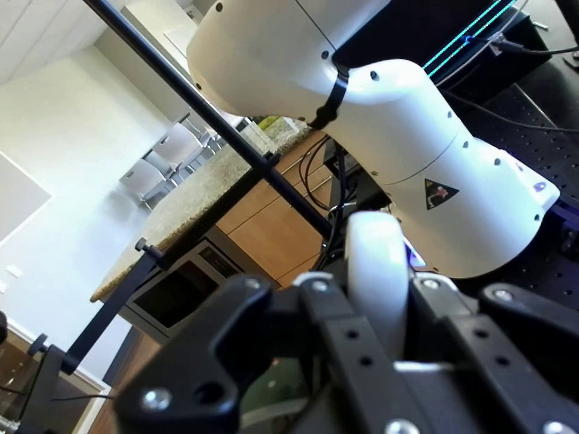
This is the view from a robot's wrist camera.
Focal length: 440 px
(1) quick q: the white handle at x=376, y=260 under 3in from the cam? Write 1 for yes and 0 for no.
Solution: 0
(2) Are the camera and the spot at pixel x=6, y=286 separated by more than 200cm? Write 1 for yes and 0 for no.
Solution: 1
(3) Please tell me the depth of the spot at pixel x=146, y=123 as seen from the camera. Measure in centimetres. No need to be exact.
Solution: 666
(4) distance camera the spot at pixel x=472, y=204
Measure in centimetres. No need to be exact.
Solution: 46
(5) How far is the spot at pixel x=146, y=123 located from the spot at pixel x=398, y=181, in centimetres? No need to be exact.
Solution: 674
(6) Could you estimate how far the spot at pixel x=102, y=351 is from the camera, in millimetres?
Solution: 4128
